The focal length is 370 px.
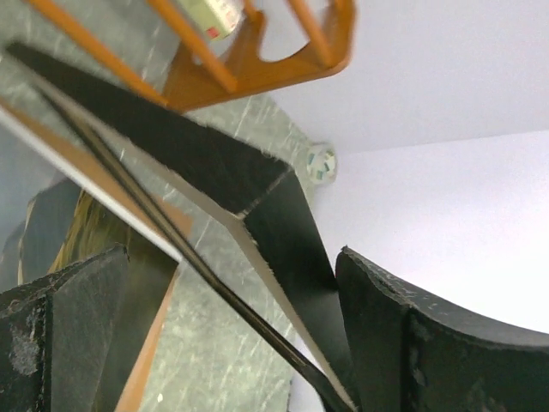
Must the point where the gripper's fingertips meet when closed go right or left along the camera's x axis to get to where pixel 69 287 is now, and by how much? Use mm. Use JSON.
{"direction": "left", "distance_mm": 37}

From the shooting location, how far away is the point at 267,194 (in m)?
0.102

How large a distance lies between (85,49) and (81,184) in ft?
0.573

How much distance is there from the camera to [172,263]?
1.902ft

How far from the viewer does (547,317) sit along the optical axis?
0.757 metres

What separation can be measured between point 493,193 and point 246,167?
91.6 cm

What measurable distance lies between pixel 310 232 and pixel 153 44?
1.809 feet

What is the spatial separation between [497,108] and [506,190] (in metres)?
0.184

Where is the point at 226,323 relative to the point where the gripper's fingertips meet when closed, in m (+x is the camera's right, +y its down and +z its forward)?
(-0.075, 0.205, 0.550)

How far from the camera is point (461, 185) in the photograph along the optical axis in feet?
3.008

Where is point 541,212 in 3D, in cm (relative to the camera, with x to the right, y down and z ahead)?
(55.9, 1.4, 81.9)

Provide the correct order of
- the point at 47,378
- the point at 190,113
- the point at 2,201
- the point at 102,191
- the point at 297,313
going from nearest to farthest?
the point at 47,378
the point at 297,313
the point at 2,201
the point at 102,191
the point at 190,113

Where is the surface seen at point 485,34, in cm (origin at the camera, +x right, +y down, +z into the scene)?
(34.9, -28.4, 64.1)

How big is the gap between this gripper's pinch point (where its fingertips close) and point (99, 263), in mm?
51

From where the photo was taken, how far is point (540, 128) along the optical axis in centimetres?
87.1

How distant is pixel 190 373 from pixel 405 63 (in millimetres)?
685

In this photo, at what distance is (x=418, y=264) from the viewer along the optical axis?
90.4 centimetres

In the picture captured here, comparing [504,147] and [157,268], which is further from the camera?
[504,147]

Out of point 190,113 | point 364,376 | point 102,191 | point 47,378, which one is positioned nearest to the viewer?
point 47,378

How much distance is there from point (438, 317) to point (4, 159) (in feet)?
1.470

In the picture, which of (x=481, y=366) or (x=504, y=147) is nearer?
(x=481, y=366)

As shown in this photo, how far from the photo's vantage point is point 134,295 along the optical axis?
51.4cm

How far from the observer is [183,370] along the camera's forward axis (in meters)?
0.597

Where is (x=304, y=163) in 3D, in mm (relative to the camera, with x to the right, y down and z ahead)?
(79, -114, 1006)

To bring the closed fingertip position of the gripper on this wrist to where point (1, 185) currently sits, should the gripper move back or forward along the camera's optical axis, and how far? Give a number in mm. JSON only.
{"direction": "forward", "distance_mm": 225}

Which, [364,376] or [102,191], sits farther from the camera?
[102,191]

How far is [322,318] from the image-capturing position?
152 millimetres
